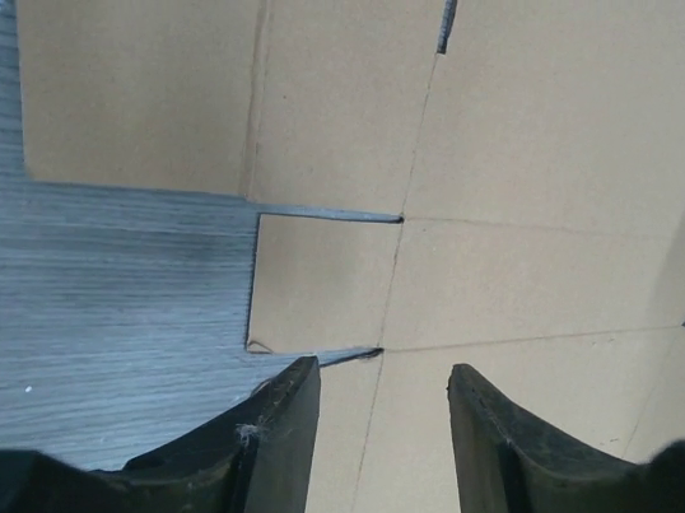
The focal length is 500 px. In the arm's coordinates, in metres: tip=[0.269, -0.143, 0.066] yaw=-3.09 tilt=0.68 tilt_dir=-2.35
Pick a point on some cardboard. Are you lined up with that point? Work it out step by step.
Cardboard: at (322, 279)
Spot straight below the gripper: (306, 297)
Offset right in the picture ≈ 0.007 m
Offset up in the picture ≈ 0.006 m
Picture right, in the arm's axes = (cos(yaw), sin(yaw)) = (cos(-3.09), sin(-3.09)) = (-0.999, -0.052)
Picture up, in the arm's axes = (-sin(yaw), cos(yaw)) = (0.052, -0.999)
Move = offset right * picture right + offset up * picture up = 0.007 * (-0.999, -0.052) + 0.006 * (0.052, -0.999) = (-0.007, -0.006) m
Target = tip + move = (0.269, -0.143) + (-0.007, -0.006) = (0.262, -0.149) m
Length of the move = sqrt((-0.007)^2 + (-0.006)^2) = 0.009 m
Lined up (within 0.02 m)? 0.009 < 0.02, so yes
